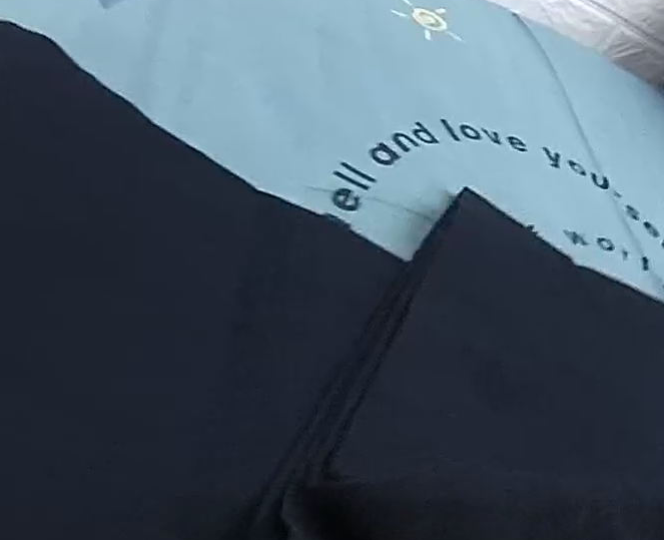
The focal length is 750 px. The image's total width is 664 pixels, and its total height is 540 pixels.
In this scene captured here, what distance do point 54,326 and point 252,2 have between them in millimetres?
215

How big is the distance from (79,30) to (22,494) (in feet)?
0.62

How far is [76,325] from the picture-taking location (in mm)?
169

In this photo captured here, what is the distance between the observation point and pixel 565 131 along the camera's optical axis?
0.39 m

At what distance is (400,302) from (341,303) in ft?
0.06

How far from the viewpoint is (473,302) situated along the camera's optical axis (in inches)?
8.69

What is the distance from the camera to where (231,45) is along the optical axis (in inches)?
11.67

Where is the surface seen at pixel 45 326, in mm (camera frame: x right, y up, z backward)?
(-68, -11, -166)

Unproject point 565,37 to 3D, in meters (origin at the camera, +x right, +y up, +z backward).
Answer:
(0.162, 0.173, -0.503)

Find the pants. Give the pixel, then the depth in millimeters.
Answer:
(0,343), 159 millimeters

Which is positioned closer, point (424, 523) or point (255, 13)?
point (424, 523)

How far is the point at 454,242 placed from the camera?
0.772 feet

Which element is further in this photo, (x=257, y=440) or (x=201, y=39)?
(x=201, y=39)

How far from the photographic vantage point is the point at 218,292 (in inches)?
7.54

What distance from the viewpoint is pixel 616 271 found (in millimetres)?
313

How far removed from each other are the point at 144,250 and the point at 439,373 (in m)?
0.09

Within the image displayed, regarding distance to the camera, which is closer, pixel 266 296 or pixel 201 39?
pixel 266 296

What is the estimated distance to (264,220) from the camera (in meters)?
0.21
